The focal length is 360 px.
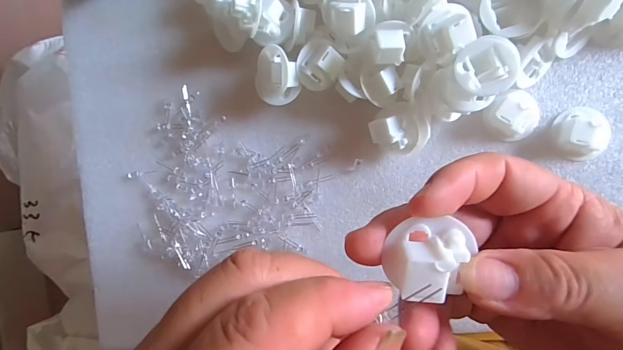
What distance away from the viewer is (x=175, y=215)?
274 millimetres

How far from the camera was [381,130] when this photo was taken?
0.23m

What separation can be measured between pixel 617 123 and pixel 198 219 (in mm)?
291

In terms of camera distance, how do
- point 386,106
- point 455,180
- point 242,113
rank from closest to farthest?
point 455,180
point 386,106
point 242,113

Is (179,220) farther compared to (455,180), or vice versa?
(179,220)

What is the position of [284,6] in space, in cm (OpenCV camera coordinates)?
(-1.8, -11.4, 24.2)

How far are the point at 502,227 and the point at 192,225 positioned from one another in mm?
211

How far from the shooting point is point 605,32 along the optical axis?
0.22 m

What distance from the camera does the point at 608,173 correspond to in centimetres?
22.8

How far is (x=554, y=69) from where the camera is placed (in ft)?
0.76

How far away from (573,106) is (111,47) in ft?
1.11

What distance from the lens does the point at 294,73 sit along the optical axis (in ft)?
0.78

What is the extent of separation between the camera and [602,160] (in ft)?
0.75

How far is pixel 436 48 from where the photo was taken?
213mm

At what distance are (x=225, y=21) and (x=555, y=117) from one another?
9.17 inches

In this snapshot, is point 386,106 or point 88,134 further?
point 88,134

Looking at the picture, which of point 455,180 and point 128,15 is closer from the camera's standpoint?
point 455,180

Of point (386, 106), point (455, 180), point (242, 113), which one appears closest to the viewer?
point (455, 180)

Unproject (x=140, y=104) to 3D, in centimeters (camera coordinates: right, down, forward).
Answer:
(-13.5, -5.6, 28.3)

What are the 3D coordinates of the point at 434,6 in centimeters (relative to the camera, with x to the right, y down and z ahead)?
(7.1, -9.7, 20.6)

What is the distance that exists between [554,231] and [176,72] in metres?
0.26

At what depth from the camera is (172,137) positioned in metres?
0.28

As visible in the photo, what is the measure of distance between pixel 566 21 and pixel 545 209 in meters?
0.13
